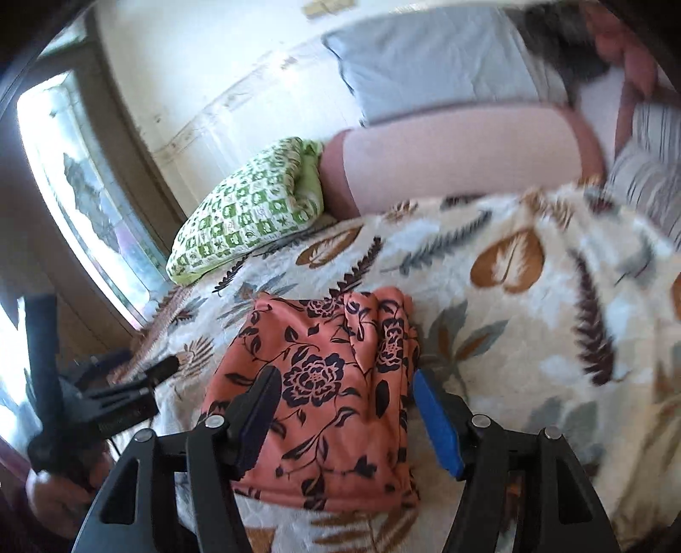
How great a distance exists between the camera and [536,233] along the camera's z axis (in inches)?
13.36

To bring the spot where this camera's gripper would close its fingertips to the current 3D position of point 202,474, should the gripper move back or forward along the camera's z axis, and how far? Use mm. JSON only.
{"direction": "back", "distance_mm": 82}

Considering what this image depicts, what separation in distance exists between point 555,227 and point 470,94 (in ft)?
1.448

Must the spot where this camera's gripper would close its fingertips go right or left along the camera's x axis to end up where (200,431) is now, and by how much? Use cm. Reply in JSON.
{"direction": "left", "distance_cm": 4.6}

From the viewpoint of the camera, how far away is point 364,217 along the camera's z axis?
0.612 metres

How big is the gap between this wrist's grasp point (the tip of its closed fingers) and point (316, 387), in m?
0.131

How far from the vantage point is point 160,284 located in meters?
1.000

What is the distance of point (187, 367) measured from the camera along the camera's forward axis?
39.7 cm

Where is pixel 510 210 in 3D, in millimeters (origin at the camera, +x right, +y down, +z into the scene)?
(308, -167, 395)

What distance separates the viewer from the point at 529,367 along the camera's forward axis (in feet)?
0.690

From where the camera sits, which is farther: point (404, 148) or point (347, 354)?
point (404, 148)

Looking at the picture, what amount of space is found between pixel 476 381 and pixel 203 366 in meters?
0.410

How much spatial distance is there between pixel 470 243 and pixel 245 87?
97.9 centimetres

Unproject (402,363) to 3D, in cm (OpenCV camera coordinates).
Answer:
(5.1, 5.7, 22.5)

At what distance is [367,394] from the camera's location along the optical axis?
20.3cm

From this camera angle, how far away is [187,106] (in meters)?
0.764

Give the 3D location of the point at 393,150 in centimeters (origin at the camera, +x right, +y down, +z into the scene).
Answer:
(11.7, -36.4, 55.6)

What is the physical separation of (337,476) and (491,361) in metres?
0.188

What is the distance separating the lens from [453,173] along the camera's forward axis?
1.710 ft

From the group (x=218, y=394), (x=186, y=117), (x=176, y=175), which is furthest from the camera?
(x=176, y=175)

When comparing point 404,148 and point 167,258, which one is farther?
point 167,258

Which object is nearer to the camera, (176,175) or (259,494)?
(259,494)

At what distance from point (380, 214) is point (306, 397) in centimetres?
47.2

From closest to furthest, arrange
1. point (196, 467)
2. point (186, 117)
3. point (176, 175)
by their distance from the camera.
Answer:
point (196, 467), point (186, 117), point (176, 175)

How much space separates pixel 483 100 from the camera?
462 millimetres

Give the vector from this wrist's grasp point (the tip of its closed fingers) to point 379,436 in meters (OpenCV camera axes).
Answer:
(0.023, 0.060, 0.037)

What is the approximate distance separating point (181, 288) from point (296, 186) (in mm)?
479
